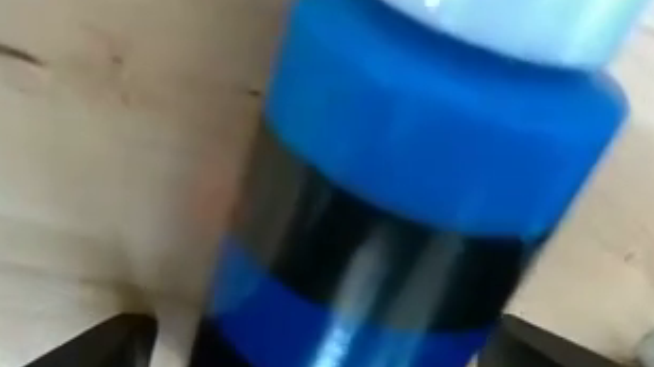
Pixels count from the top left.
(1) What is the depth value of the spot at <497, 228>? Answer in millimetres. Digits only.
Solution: 72
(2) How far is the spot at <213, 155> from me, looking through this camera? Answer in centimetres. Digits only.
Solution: 8.9
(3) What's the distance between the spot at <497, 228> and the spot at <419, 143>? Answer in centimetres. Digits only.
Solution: 1.3
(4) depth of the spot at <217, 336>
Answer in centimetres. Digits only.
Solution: 9.0
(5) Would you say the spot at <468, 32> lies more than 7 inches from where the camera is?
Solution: No.
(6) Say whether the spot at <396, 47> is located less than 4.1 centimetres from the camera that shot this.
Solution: No.
